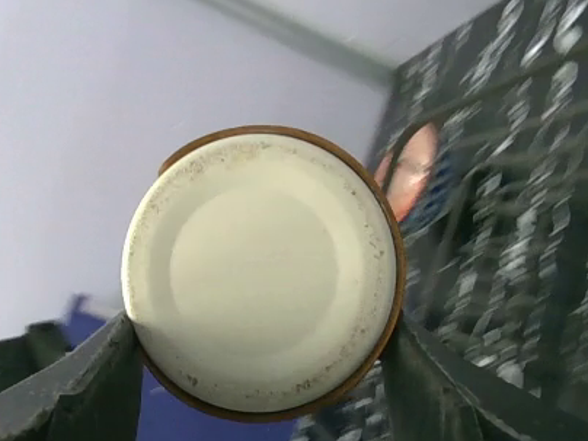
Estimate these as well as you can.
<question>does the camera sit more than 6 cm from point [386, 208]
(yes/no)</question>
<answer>Yes.</answer>
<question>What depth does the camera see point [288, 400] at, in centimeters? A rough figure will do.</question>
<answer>Approximately 13 cm.</answer>
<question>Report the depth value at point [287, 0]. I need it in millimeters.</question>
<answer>Looks like 797 mm.</answer>
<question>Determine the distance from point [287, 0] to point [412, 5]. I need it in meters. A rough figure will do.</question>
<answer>About 0.18 m apart.</answer>
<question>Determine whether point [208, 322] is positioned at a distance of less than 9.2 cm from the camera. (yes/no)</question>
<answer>No.</answer>
